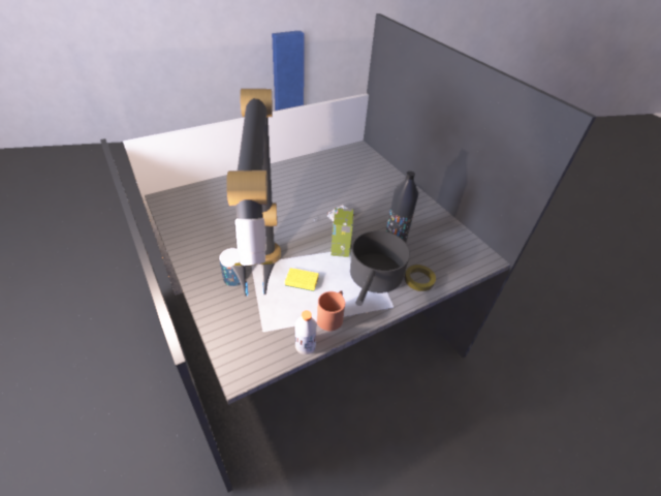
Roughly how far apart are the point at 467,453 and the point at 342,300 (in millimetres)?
956

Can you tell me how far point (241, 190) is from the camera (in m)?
0.89

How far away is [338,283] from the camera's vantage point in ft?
4.64

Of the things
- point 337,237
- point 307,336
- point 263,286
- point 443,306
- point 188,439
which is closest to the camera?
point 263,286

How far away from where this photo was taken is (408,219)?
1474 millimetres

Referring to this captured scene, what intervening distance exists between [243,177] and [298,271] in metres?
0.58

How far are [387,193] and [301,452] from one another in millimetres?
1150

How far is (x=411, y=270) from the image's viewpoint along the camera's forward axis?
145.0 centimetres

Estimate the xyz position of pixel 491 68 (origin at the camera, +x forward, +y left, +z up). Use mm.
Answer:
(1341, -534, 596)

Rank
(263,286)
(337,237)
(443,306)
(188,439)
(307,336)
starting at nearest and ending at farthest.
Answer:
(263,286) < (307,336) < (337,237) < (188,439) < (443,306)

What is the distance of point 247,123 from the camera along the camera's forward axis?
103.7 centimetres

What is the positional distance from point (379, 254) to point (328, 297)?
335 mm

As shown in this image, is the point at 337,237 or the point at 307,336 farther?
the point at 337,237

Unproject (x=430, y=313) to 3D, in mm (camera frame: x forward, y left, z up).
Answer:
(2114, -522, -344)

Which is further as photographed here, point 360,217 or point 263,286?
point 360,217

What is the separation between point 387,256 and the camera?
4.985 feet

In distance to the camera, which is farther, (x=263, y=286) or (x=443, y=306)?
(x=443, y=306)

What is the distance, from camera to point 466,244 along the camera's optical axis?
1602 millimetres

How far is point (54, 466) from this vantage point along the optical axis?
5.078 ft

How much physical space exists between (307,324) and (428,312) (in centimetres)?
116.5

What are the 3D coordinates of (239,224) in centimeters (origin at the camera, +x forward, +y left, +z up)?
(91.5, 20.7, 5.3)

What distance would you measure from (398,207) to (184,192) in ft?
3.04

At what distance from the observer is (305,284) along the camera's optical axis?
53.94 inches
